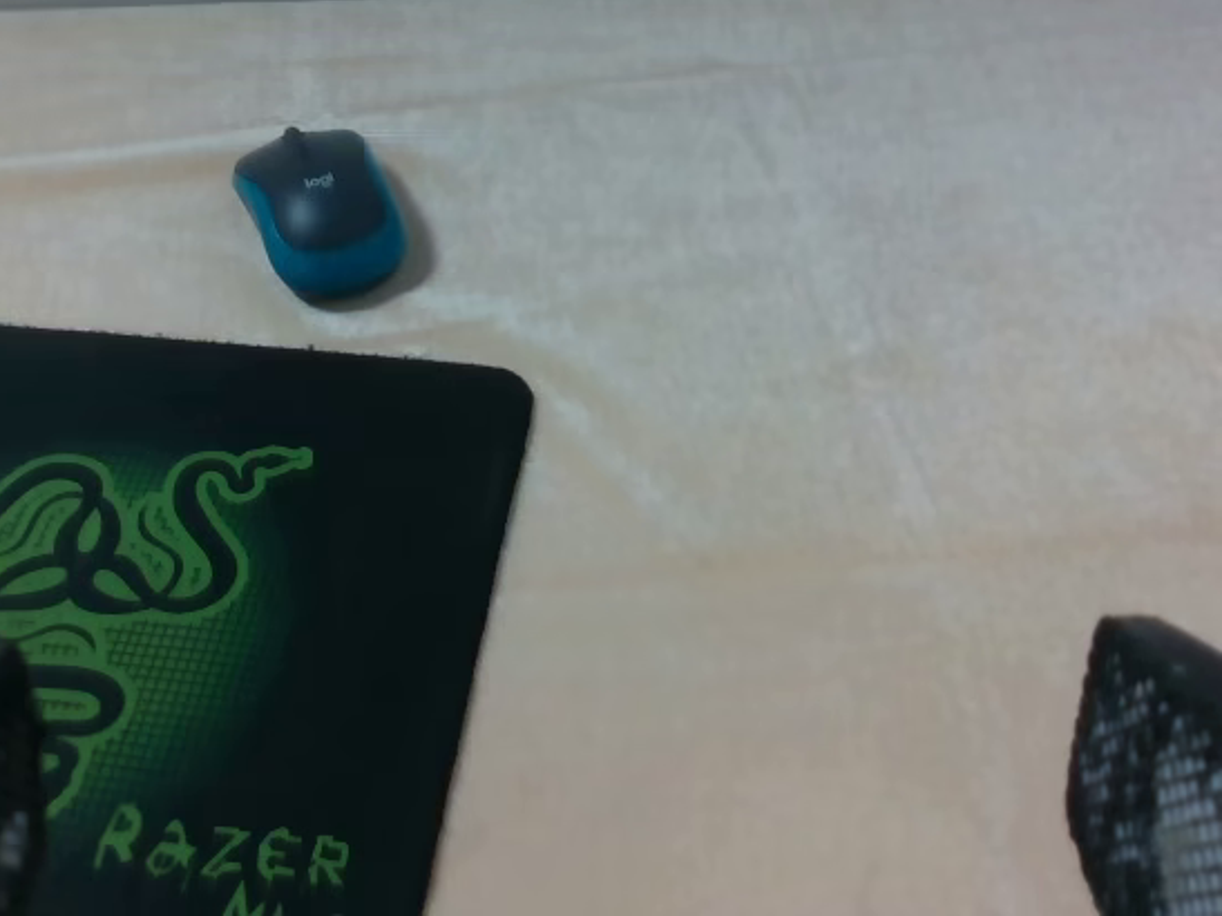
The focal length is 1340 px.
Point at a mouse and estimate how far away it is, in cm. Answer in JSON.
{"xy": [316, 191], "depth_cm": 51.1}
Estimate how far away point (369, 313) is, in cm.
51.9
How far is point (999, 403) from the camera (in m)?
0.475
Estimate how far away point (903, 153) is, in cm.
56.5
